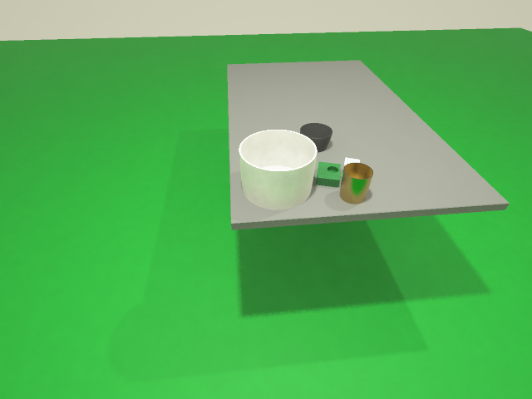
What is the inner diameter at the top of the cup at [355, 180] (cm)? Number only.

7.8

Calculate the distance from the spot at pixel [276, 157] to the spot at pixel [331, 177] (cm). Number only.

19.3

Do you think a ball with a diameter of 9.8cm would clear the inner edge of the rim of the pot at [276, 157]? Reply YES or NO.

YES

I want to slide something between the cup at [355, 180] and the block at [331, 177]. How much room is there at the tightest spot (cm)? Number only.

1.3

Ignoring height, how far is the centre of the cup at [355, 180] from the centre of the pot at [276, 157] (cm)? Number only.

23.2

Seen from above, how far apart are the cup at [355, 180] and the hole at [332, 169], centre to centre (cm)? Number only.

10.6

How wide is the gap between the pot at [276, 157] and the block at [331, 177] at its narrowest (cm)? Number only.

1.5

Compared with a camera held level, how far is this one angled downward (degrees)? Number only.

41

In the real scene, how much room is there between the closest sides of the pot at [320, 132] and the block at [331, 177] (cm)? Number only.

9.3

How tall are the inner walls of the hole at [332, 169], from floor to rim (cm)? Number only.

1.5

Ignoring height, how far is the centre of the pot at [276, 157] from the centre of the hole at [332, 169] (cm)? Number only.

18.7

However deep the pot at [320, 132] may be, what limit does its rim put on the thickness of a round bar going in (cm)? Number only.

11.5

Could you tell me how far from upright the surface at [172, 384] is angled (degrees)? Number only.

90

